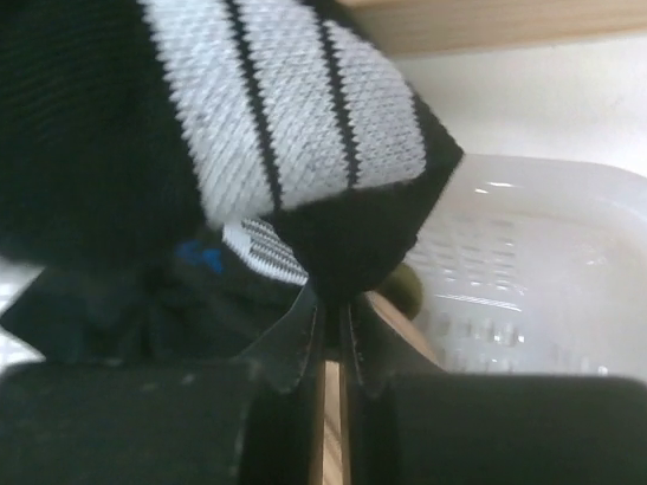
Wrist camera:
true distance the spot at pixel (x=283, y=15) to the spot at pixel (x=143, y=91) - 2.7cm.
viewer distance to the spot at pixel (x=575, y=459) - 3.0cm.
the spot at pixel (x=323, y=166) z-depth - 8.3cm.
